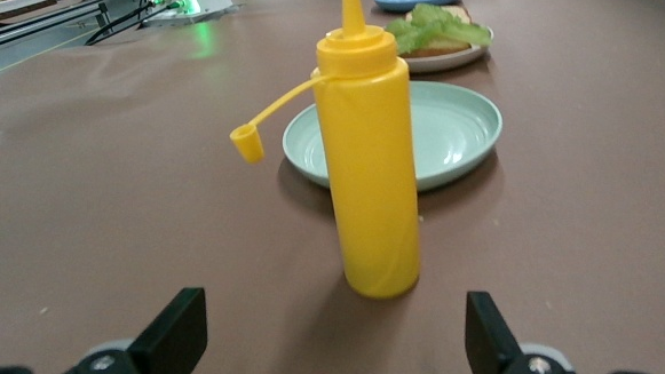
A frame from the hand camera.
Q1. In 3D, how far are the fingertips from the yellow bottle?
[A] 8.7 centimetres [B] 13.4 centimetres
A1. A

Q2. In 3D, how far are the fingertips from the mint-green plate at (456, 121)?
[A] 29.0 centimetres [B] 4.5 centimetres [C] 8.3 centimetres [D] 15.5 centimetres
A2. A

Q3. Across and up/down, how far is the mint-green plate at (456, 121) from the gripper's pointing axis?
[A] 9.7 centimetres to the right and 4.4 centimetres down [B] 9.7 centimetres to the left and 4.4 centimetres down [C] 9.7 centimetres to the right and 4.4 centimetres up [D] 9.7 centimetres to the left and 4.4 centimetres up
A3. C

